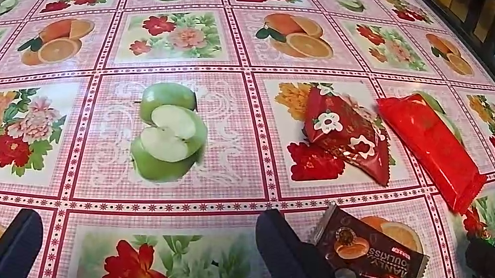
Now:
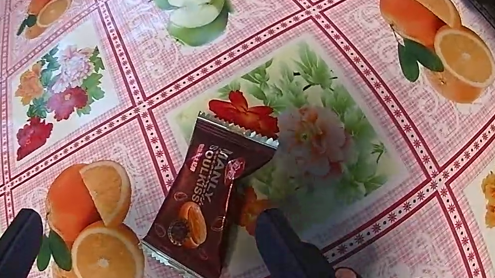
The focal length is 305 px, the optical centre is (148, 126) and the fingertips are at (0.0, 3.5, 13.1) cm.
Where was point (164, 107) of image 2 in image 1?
[81, 218]
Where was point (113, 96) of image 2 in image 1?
[47, 176]
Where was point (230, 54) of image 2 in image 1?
[168, 206]
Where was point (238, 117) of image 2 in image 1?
[135, 271]
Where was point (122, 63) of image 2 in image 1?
[74, 148]
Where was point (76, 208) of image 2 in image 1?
out of view
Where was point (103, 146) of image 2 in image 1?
[12, 216]
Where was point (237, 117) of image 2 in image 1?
[134, 271]
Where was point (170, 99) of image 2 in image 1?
[90, 214]
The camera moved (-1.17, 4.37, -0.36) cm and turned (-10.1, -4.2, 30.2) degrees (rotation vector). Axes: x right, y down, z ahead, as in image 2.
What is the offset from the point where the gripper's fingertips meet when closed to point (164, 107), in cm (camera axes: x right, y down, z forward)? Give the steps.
Match in image 1: (81, 218)
Lens distortion: too large to triangulate
Depth ≈ 17.6 cm
Right of the camera = (x − centre x) × depth ÷ focal length = (164 − 148) × 17.6 ÷ 305 = 0.9 cm
Down from the camera = (y − centre y) × depth ÷ focal length = (107 − 126) × 17.6 ÷ 305 = -1.1 cm
From the fingertips = (right, down, depth) − fingertips = (0.9, -1.1, 17.6) − (0.0, 3.5, 13.1) = (0.9, -4.6, 4.5) cm
Is that point where the fingertips would close? no
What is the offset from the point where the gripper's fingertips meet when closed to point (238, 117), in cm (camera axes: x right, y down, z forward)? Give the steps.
Match in image 1: (135, 271)
Lens distortion: too large to triangulate
Depth ≈ 15.3 cm
Right of the camera = (x − centre x) × depth ÷ focal length = (238 − 148) × 15.3 ÷ 305 = 4.5 cm
Down from the camera = (y − centre y) × depth ÷ focal length = (117 − 126) × 15.3 ÷ 305 = -0.5 cm
From the fingertips = (right, down, depth) − fingertips = (4.5, -0.5, 15.3) − (0.0, 3.5, 13.1) = (4.5, -4.0, 2.2) cm
Is that point where the fingertips would close? no
